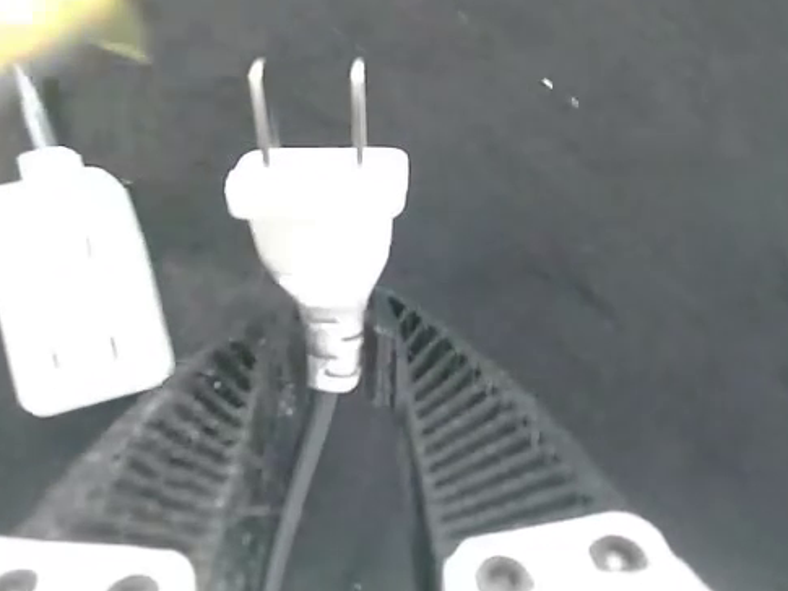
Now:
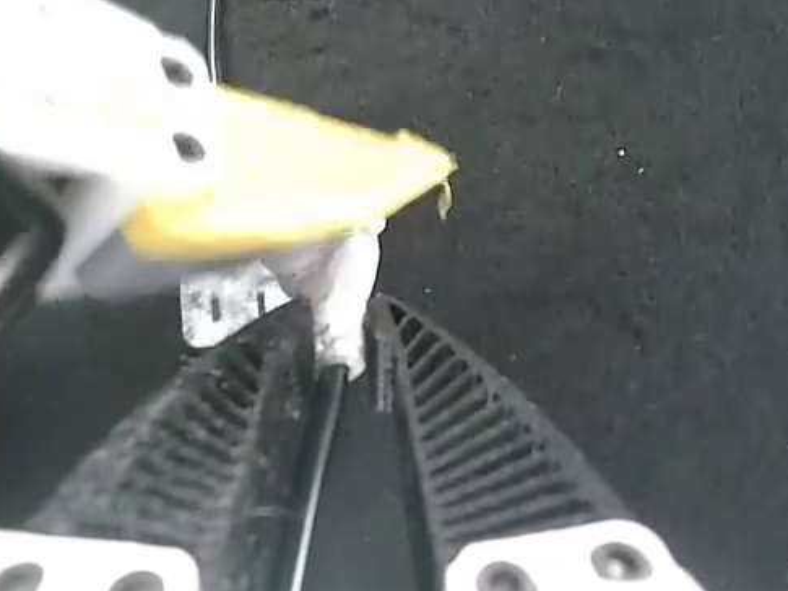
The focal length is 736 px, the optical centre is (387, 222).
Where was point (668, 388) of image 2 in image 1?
[639, 357]
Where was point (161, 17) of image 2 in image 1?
out of view
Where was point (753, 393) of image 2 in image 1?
[740, 346]
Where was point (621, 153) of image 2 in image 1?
[547, 83]
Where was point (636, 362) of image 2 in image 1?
[596, 333]
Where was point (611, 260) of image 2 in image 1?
[552, 214]
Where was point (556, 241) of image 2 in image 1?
[482, 201]
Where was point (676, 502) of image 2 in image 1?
[664, 490]
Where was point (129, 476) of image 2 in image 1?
on the gripper
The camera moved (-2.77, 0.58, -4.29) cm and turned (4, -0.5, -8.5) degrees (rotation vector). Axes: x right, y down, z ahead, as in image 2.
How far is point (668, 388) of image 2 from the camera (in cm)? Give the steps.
In image 1: (639, 357)
Lens distortion: small
Corrected for the turn = (639, 357) rotated by (-4, 0.5, 8.5) degrees = (624, 448)
Disparity in y = 448 - 388 = 60 px
Pixels from centre = 448 - 222 = 226 px
Depth = (focal length × move down - pixels from centre × move ahead) / disparity = (736 × 0.58 - 226 × (-4.29)) / 60 = (426.88 - (-969.54)) / 60 = 1396.42 / 60 = 23.3 cm
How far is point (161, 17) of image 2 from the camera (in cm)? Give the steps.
In image 1: out of view, so can't triangulate
Depth by eye ≈ 21.9 cm
